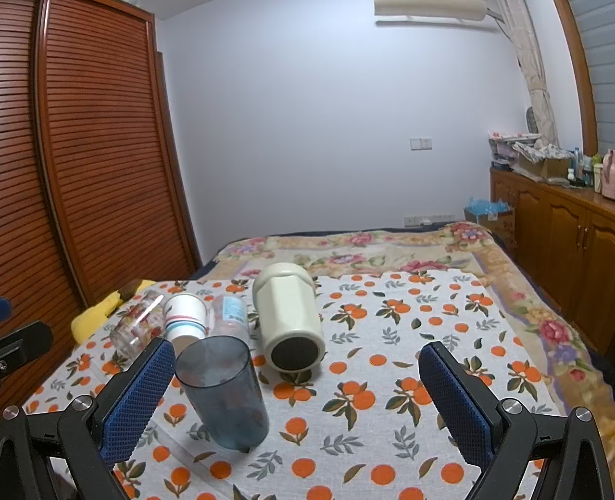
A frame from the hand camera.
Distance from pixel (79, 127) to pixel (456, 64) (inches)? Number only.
96.1
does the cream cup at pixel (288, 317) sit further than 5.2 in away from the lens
yes
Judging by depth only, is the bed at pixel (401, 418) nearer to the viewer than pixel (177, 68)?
yes
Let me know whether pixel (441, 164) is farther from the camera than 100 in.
no
